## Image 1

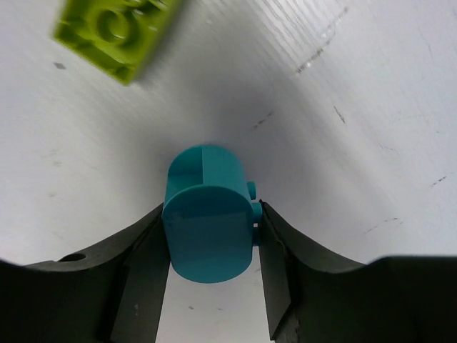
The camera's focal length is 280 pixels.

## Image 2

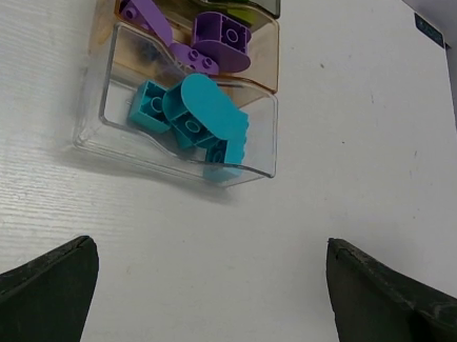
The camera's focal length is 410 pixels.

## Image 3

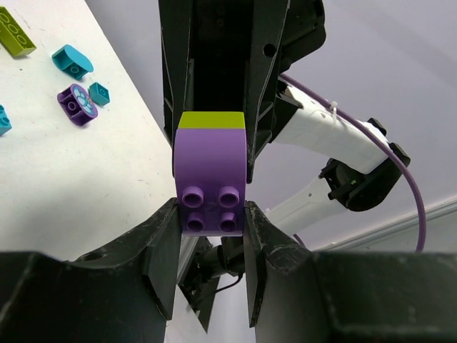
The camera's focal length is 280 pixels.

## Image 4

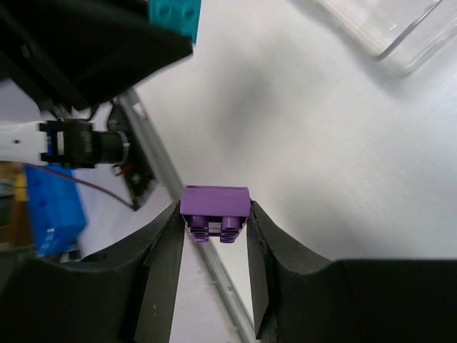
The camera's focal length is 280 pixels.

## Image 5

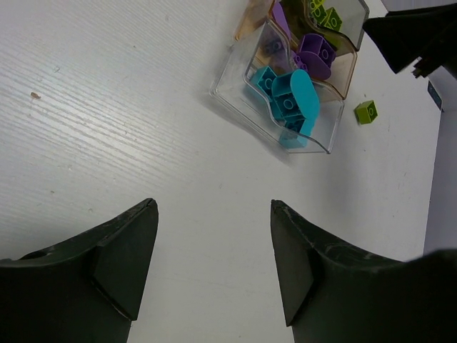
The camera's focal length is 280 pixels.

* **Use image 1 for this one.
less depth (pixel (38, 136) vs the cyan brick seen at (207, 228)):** cyan brick seen at (207, 228)
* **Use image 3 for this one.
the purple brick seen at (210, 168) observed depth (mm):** 125
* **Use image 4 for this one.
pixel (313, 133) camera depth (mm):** 275
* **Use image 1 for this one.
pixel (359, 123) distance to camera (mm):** 144
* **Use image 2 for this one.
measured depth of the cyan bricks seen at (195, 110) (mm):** 336
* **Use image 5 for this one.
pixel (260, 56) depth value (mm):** 370
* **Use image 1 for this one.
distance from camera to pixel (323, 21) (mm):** 121
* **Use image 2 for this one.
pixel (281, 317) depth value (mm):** 417
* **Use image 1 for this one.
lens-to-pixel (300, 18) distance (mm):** 120
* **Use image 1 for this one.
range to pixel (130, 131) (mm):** 145
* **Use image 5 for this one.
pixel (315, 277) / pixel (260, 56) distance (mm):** 348
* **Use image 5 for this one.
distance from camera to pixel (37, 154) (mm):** 228
